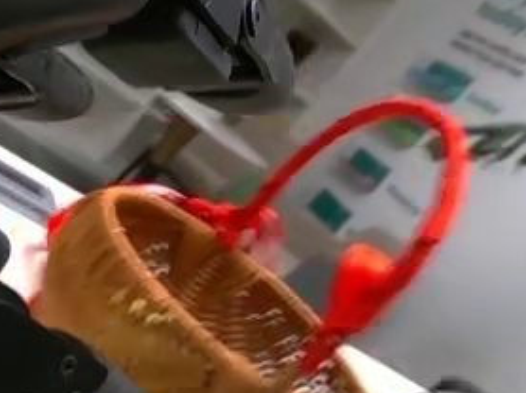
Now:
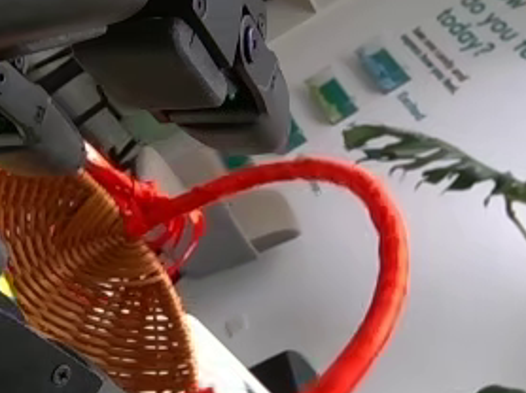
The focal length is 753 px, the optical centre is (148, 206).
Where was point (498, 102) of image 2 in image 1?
out of view
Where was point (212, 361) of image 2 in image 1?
[373, 375]
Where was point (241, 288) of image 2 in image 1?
[375, 331]
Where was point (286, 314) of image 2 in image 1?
[430, 343]
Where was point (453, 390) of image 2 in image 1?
out of view
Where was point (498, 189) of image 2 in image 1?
out of view
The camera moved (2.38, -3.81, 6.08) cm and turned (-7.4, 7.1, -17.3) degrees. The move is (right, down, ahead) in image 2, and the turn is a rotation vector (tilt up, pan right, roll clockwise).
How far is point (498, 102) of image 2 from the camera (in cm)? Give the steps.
In image 1: out of view, so can't triangulate
Depth by eye ≈ 311.5 cm
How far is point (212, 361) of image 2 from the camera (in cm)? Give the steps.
In image 1: (373, 375)
Lens distortion: small
Corrected for the turn = (373, 375) rotated by (7.4, -7.1, 17.3) degrees = (229, 316)
Shift in y = 316 - 361 = -45 px
Pixels from centre = 316 - 206 = 110 px
Depth = (focal length * move down - pixels from centre * move ahead) / shift = (753 * (-3.81) - 110 * 6.08) / (-45) = (-2868.93 - 668.8) / (-45) = -3537.73 / (-45) = 78.6 cm
